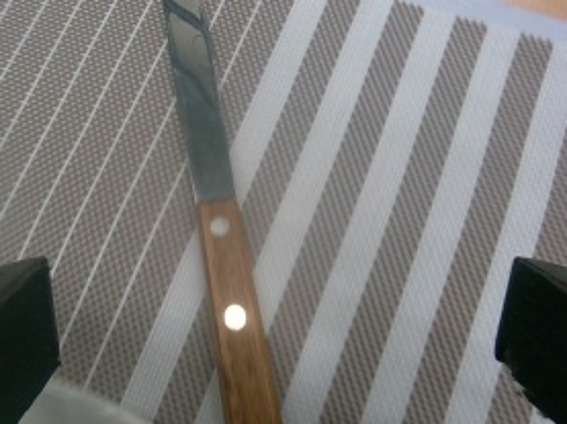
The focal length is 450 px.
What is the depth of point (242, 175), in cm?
14.7
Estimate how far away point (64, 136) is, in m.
0.15
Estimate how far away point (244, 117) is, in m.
0.15
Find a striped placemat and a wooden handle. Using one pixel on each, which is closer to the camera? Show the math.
Striped placemat: pixel (451, 144), depth ≈ 14.7 cm
Wooden handle: pixel (252, 406), depth ≈ 12.3 cm
Compare the depths: 12.3 < 14.7
Answer: wooden handle
